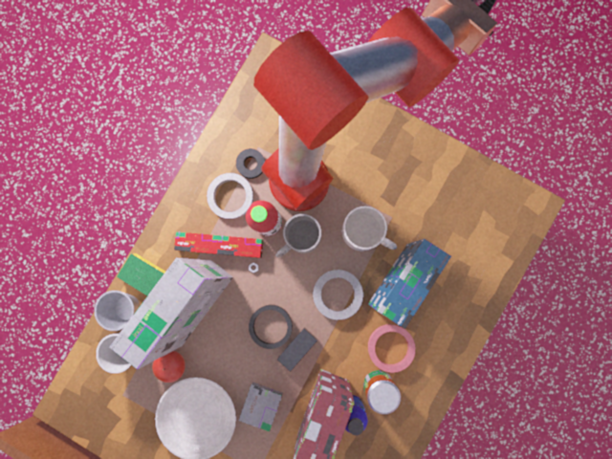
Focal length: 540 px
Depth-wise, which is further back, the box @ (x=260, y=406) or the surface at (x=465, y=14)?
box @ (x=260, y=406)
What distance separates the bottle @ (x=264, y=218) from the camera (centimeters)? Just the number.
105.6
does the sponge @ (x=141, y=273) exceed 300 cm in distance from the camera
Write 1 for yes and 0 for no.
0
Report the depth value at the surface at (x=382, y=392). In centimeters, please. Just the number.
107.5
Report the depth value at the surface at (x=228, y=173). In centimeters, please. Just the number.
121.8
